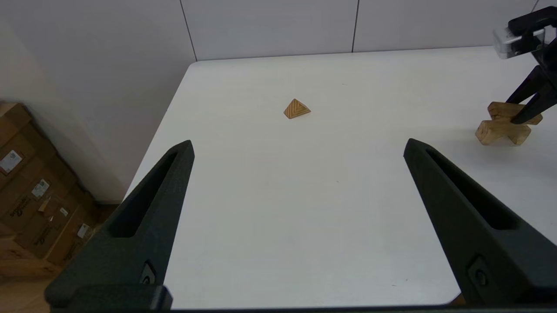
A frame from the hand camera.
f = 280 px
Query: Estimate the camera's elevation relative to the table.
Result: It's 31.5 centimeters up.
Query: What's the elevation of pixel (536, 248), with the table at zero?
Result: Its height is 25.0 centimeters.
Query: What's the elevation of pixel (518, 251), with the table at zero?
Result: Its height is 25.1 centimeters.
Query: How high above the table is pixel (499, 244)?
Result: It's 25.0 centimeters up.
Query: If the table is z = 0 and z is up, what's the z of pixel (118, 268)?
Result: Its height is 25.3 centimeters.
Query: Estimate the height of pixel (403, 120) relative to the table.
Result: It's 0.0 centimeters up.
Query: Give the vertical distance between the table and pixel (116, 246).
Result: It's 25.2 centimeters up.
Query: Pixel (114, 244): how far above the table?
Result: It's 25.2 centimeters up.
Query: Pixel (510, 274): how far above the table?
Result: It's 24.8 centimeters up.
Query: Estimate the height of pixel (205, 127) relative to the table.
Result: It's 0.0 centimeters up.
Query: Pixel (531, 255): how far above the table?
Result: Its height is 25.1 centimeters.
